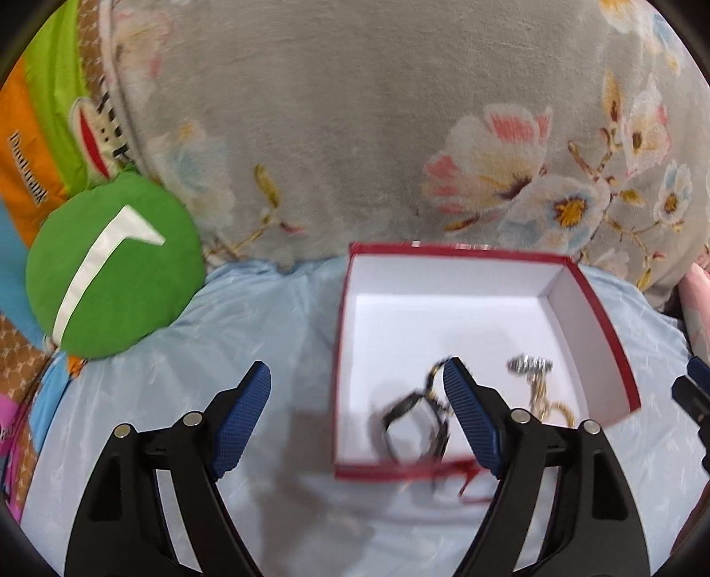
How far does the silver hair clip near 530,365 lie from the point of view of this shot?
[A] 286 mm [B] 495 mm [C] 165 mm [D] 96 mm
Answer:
[A]
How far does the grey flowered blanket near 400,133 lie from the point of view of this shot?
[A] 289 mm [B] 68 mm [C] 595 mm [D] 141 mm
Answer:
[A]
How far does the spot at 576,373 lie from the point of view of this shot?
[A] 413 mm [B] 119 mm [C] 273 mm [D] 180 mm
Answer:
[C]
